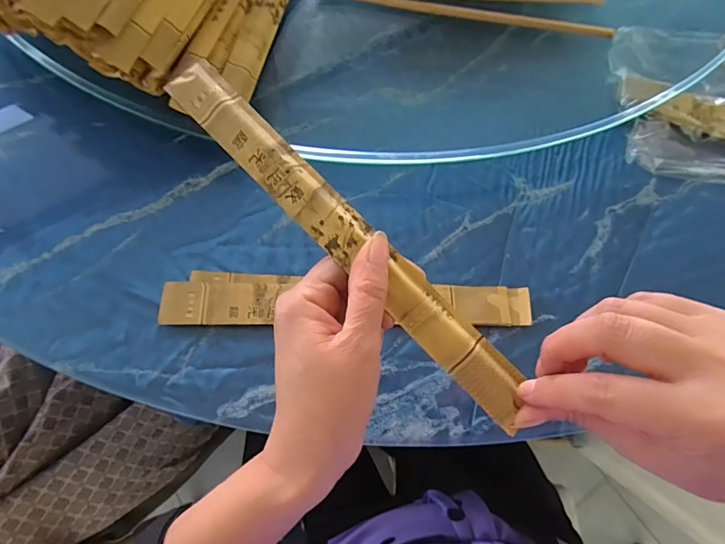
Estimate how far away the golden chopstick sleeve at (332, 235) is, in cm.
23.7
